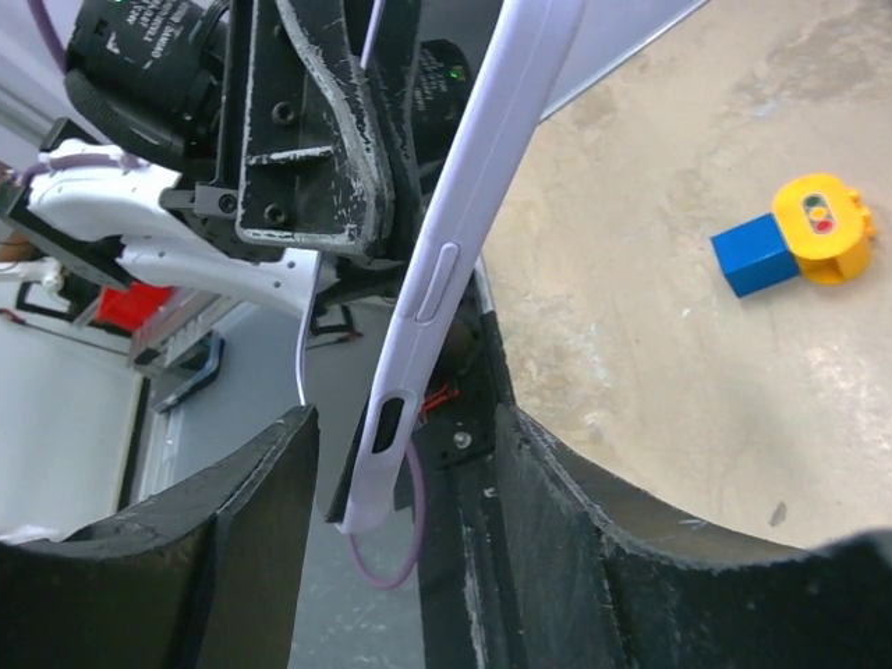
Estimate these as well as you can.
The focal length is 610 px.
Along the gripper's forward direction, how far do the fingertips have left to the yellow-and-blue toy?
Answer: 0.202 meters
Estimate how much forward motion is left before the fingertips come level with the blue block.
Answer: 0.206 meters
Side of the blue block with respect to the end effector: left or right?
Answer: Right
does the gripper need to shift left to line up with the yellow-and-blue toy
Write 1 for yes and 0 for no.
Answer: 0
